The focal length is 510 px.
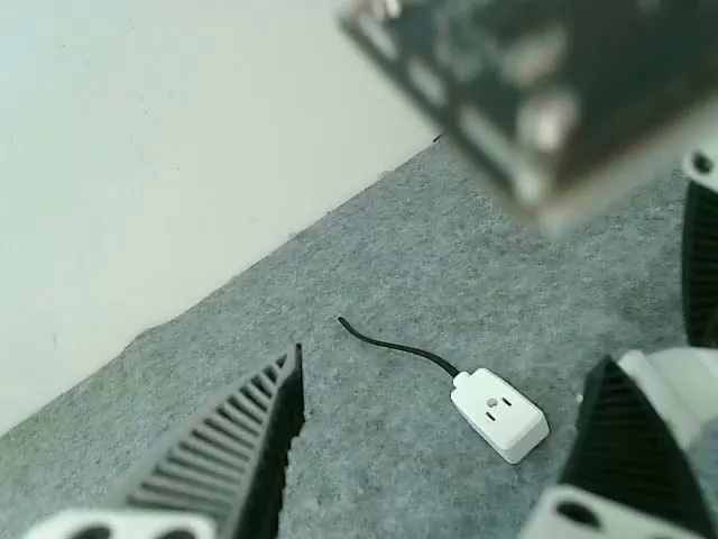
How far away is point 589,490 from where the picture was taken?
3.36 inches

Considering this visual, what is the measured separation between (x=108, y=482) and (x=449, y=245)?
32.6 centimetres

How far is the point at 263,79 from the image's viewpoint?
19.37 inches

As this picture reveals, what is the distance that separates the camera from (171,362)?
470 mm

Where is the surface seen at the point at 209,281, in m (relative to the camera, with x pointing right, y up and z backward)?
(-0.158, -0.013, -0.546)

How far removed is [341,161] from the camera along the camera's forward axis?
562 millimetres

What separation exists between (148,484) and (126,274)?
46.6 centimetres

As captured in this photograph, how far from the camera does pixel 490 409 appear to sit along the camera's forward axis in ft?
0.917

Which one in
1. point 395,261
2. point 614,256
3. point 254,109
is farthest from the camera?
point 254,109

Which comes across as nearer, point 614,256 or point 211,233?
point 614,256

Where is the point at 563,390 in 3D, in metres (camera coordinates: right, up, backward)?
(0.118, -0.069, -0.290)

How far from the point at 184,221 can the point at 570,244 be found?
35.9 centimetres

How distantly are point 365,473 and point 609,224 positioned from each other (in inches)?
9.62

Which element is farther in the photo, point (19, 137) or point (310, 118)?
point (310, 118)

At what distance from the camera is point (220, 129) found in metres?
0.493

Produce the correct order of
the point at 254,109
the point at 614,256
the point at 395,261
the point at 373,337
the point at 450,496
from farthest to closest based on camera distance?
the point at 254,109 > the point at 395,261 > the point at 373,337 > the point at 614,256 > the point at 450,496

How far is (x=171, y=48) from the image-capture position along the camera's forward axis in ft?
1.469

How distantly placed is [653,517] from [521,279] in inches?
11.68

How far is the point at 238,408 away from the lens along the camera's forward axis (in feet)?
0.325

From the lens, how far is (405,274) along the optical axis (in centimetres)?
42.3

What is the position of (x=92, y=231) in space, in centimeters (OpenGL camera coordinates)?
(-24.6, 3.5, -47.6)

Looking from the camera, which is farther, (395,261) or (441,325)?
(395,261)

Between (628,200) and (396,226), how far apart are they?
0.636ft
